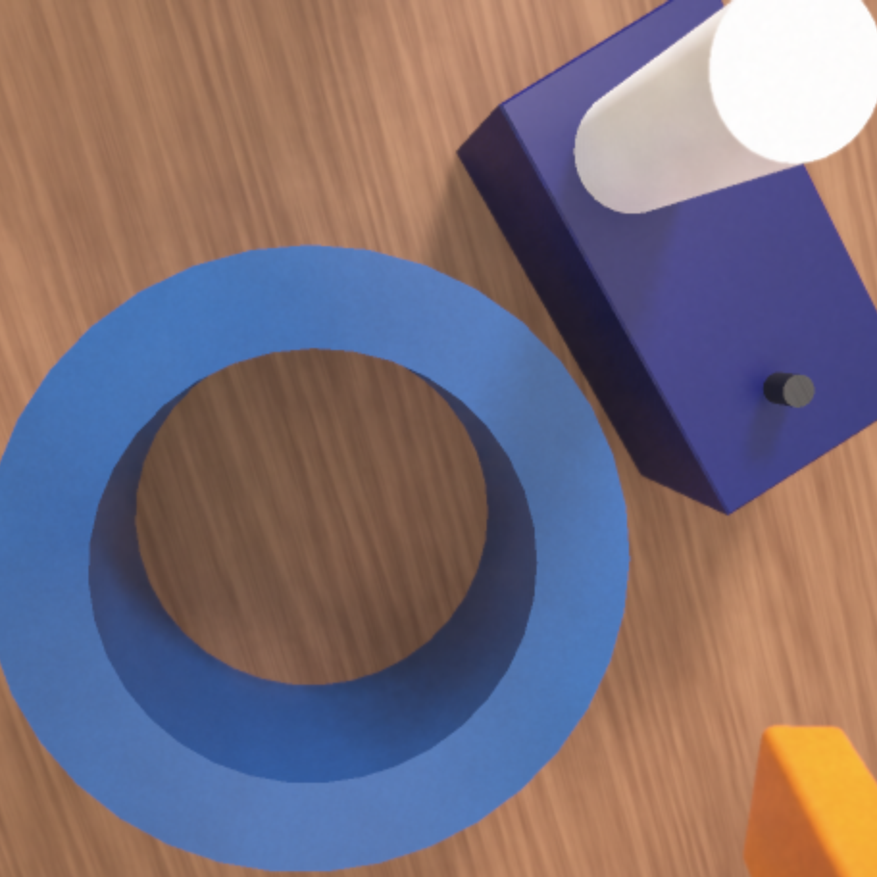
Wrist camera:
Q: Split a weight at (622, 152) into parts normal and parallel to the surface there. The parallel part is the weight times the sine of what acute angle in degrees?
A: 90°
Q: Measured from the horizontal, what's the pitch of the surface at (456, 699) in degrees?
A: 90°
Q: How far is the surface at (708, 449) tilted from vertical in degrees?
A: 89°
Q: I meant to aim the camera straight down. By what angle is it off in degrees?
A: 10°
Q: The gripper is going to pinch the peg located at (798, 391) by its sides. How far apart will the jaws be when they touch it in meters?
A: 0.006 meters
